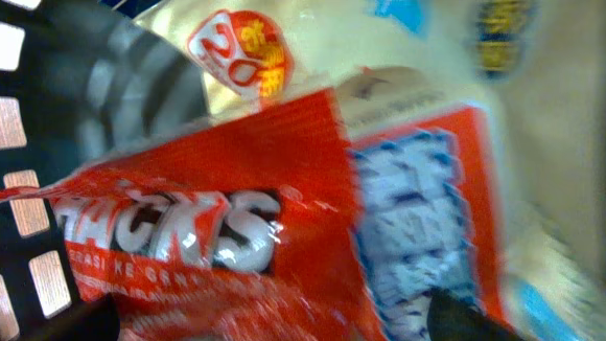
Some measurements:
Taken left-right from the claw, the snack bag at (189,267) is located 2 cm to the left.
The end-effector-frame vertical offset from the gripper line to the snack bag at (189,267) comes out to 2 cm up.
